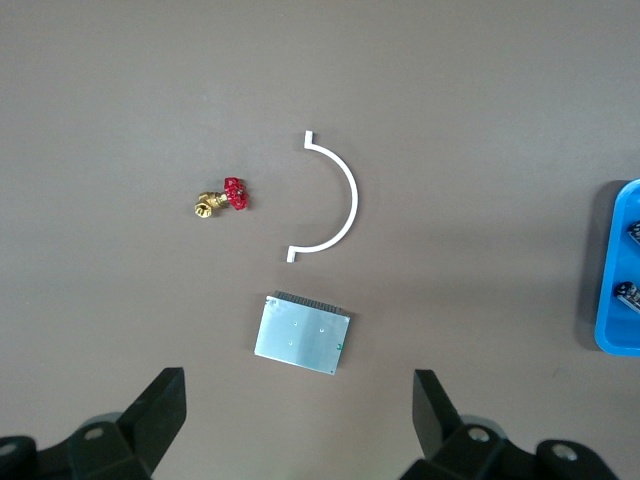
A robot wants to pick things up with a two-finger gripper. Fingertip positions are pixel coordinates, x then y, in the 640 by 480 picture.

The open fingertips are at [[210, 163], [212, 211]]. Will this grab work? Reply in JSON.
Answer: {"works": false, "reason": "misses"}

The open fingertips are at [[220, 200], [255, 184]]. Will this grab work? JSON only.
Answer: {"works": true}

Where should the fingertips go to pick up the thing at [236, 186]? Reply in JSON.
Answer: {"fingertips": [[218, 177], [258, 209]]}

